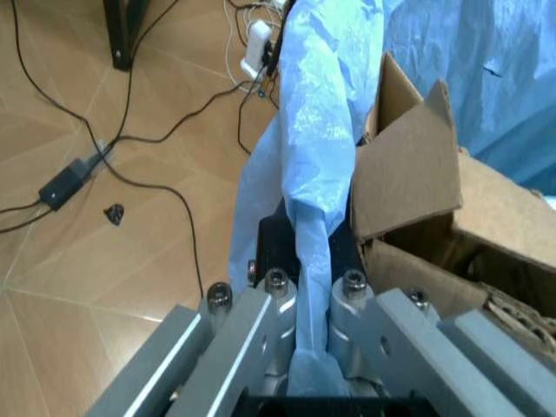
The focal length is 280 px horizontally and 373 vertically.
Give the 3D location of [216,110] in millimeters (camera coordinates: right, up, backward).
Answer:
(-244, 299, -1118)

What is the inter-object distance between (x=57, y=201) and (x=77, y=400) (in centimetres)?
41.2

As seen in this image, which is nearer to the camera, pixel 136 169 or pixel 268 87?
pixel 136 169

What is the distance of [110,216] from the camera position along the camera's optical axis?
84.2cm

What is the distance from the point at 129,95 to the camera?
3.350 ft

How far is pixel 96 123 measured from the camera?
3.088ft

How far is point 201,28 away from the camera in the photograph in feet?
4.173

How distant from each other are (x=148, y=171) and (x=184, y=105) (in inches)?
10.34

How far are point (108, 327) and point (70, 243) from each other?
215 millimetres

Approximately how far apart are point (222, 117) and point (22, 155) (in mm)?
636

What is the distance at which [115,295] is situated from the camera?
2.523 feet

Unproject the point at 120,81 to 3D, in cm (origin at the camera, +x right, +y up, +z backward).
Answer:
(-58.5, 36.1, -103.3)

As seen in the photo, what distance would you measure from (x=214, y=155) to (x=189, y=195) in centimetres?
15.9

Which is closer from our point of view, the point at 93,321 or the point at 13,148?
the point at 93,321

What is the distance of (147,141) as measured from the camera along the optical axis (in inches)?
38.41

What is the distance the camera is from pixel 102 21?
111.7cm

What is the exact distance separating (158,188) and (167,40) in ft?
1.826

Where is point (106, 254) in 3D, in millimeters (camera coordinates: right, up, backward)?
(-493, -92, -801)

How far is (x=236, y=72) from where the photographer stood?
1.233 metres

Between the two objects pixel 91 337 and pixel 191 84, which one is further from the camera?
pixel 191 84

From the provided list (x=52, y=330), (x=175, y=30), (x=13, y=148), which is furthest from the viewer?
(x=175, y=30)

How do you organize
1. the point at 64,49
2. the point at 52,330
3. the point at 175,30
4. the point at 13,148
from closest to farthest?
the point at 52,330 < the point at 13,148 < the point at 64,49 < the point at 175,30

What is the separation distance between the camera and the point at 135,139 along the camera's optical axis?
96.3 centimetres
